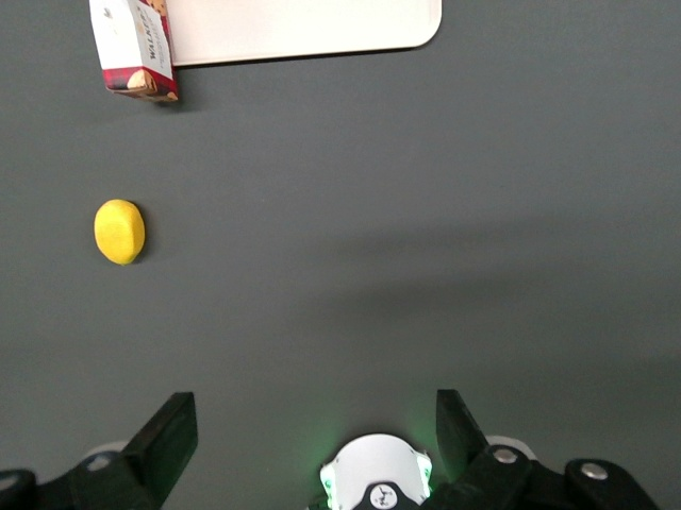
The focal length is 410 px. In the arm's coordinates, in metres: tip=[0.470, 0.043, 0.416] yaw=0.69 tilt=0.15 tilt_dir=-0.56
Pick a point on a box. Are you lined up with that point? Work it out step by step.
Box: at (131, 29)
Spot straight below the gripper: (317, 204)
Offset right in the image ≈ -0.180 m
Offset up in the image ≈ 0.199 m
Image right, in the arm's axes = (cos(yaw), sin(yaw)) = (cos(0.69), sin(0.69)) = (0.771, 0.637)
Image up, in the arm's axes = (-sin(yaw), cos(yaw)) = (-0.637, 0.771)
Move = offset right * image right + offset up * image up = -0.180 * (0.771, 0.637) + 0.199 * (-0.637, 0.771) = (-0.266, 0.039) m
Goal = tip + move = (0.470, 0.043) + (-0.266, 0.039) = (0.204, 0.082) m
Length of the move = sqrt((-0.266)^2 + 0.039^2) = 0.269 m
Lined up (within 0.02 m)? 0.269 >= 0.02, so no
